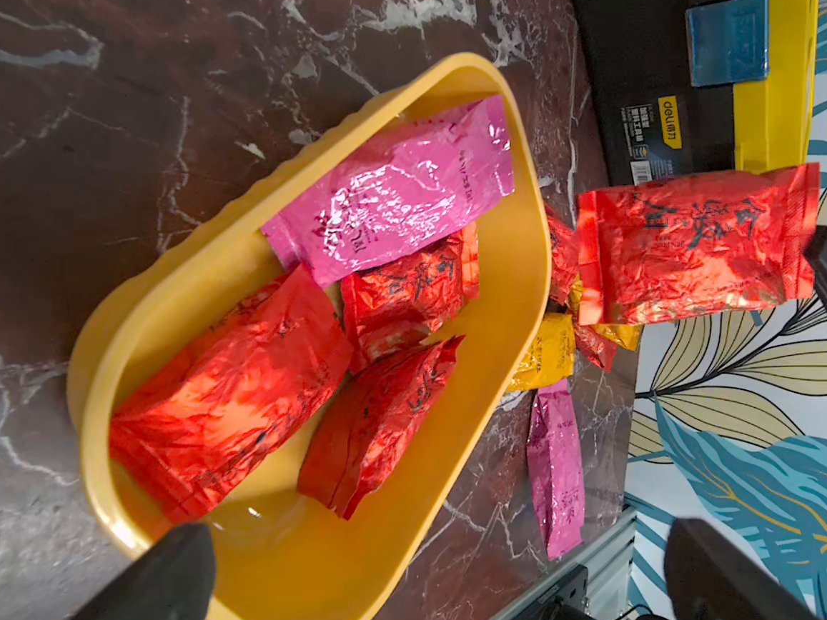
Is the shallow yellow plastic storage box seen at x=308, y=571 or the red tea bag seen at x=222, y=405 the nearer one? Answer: the red tea bag
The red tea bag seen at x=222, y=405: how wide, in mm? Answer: 54 mm
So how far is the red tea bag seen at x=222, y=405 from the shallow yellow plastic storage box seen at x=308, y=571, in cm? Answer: 8.6 cm
